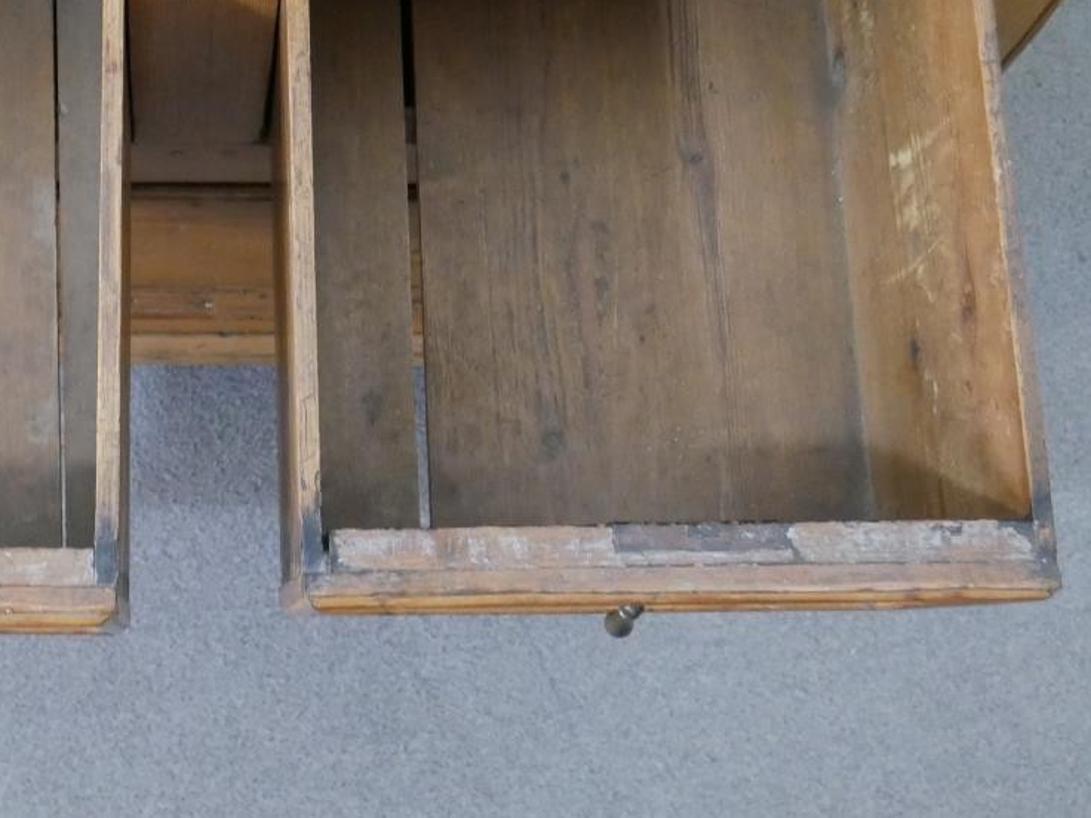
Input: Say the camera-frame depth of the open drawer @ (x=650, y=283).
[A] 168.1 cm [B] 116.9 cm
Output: [A] 168.1 cm
